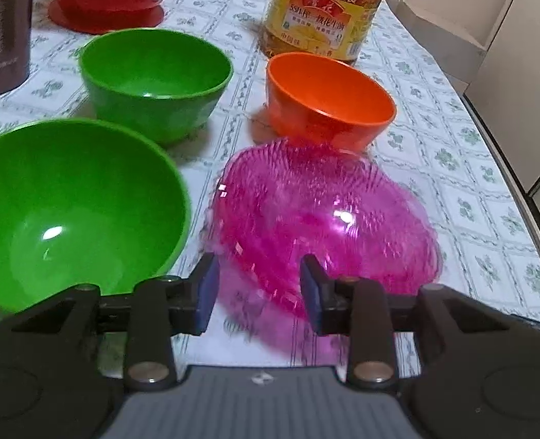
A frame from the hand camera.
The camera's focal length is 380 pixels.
For my depth test, please say which of the spot at column 37, row 185 and the spot at column 326, row 250 is the farther object.
The spot at column 326, row 250.
Distance of the spot at column 284, row 326 relative to the spot at column 326, row 250 in cm?
8.3 centimetres.
how far is it the spot at column 37, row 185 to the spot at column 291, row 299
Give it in cm.
19.2 centimetres.
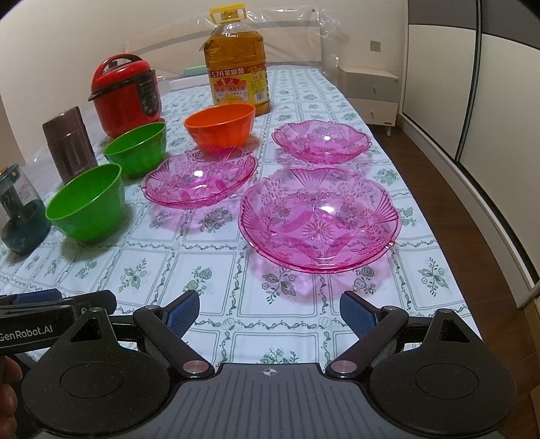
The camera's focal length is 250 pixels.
For my depth test, please say which of the spot at column 246, row 172 and the spot at column 437, row 57 is the farther object.
The spot at column 437, row 57.
Distance of the spot at column 282, row 361 relative to the spot at column 264, row 35 in cm?
200.1 centimetres.
how far is it the spot at column 203, row 319 to the spot at column 437, row 57
Give it in cm.
185.7 centimetres.
